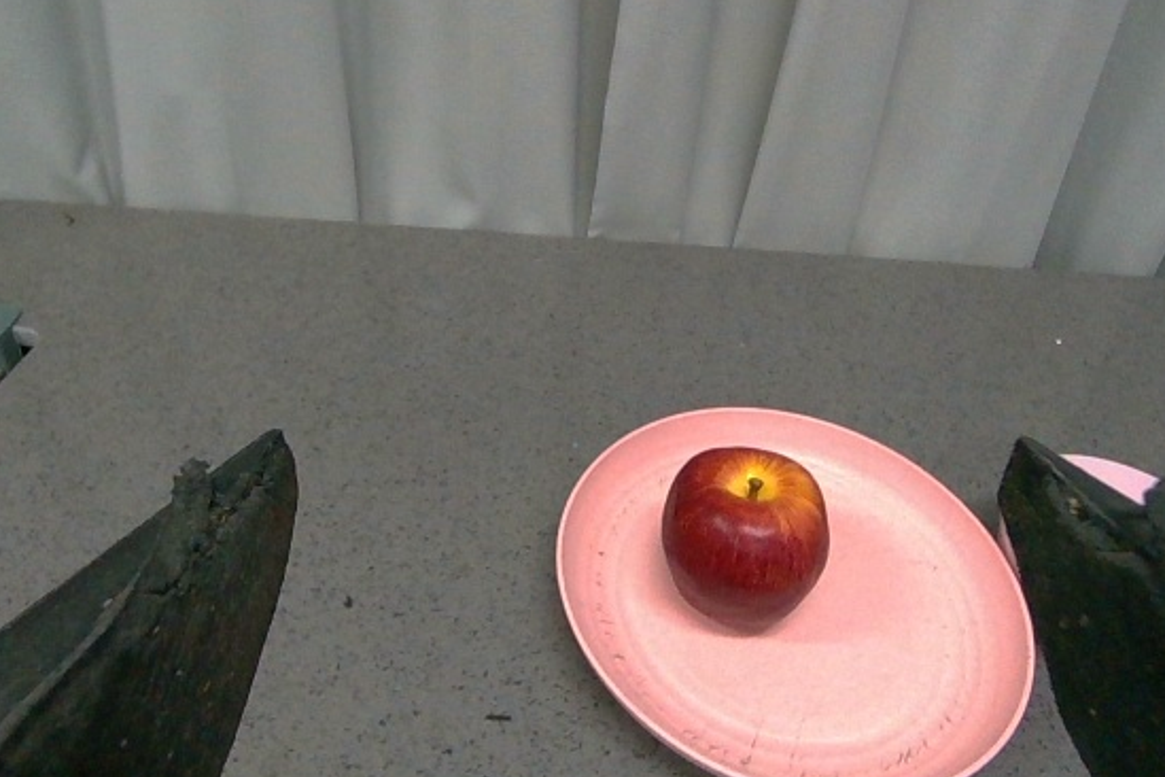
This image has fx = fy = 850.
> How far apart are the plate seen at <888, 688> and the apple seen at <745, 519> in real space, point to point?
10.6 cm
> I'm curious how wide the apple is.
7.4 cm
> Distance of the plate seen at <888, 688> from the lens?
38.5 cm
